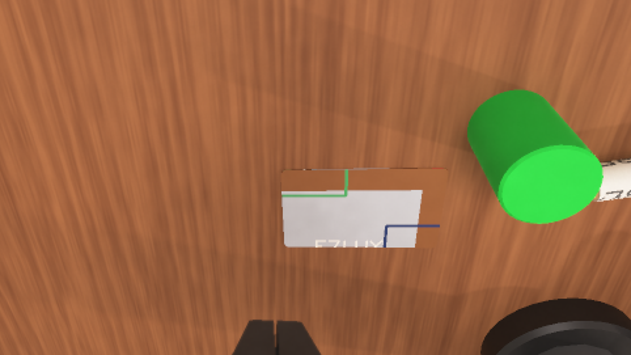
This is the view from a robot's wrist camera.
**Question:** How far should the end effector advance along its axis to be level with the card in centimetres? Roughly is fine.
**Answer:** 16 centimetres along the approach axis.

**Question:** Is point (615, 152) positioned less than 60 centimetres from the arm's fingertips?
**Answer:** yep

**Question:** What's the forward offset of the cylinder from the fingertips along the tool axis in centimetres? Roughly is fine.
**Answer:** Roughly 10 centimetres ahead of the tips.

**Question:** Given the gripper's current pointing direction, how far ahead of the fingertips is point (419, 159) in centimetres? Roughly is fine.
**Answer:** Still 15 centimetres.

**Question:** Give me the side offset to the card, measured from the fingertips. I need it in centimetres. Roughly is fine.
**Answer:** Looks like 5 centimetres right.

**Question:** Verify: TCP axis passes within 4 centimetres of the cylinder.
**Answer:** nope

